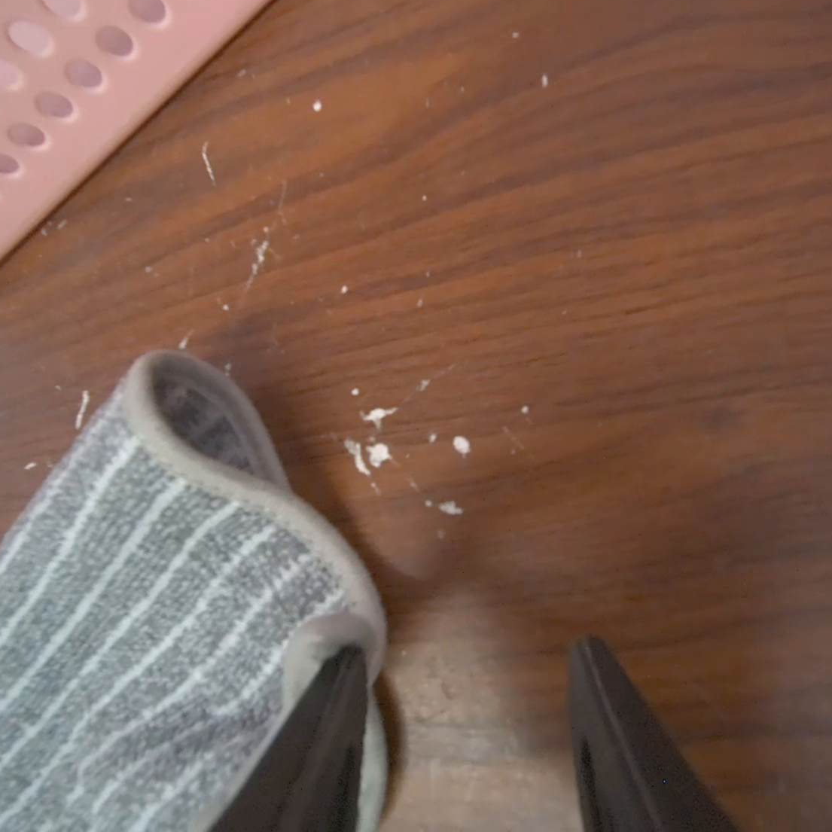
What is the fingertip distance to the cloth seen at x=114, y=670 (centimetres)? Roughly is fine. About 11 centimetres.
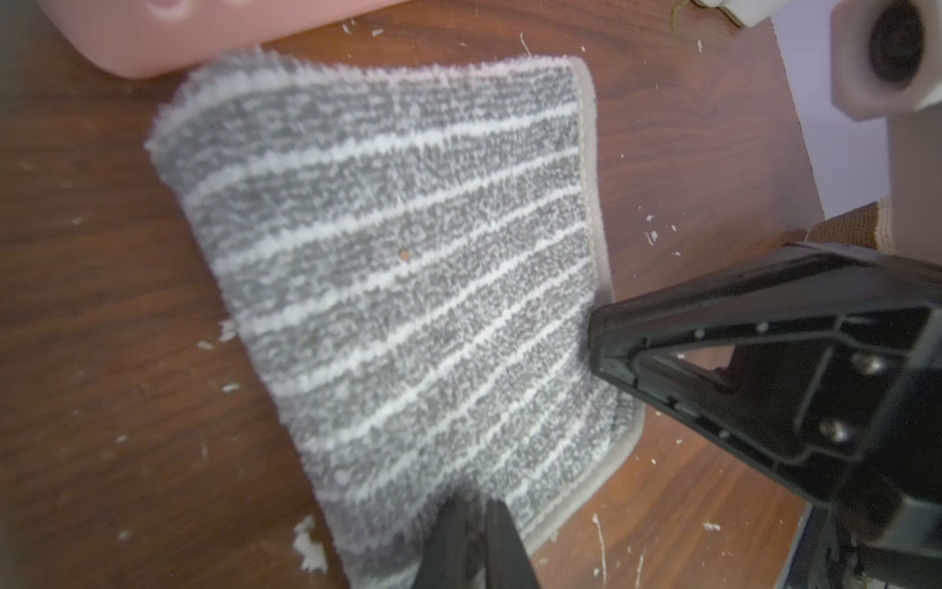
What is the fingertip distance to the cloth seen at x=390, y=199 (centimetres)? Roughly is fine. About 8 centimetres.
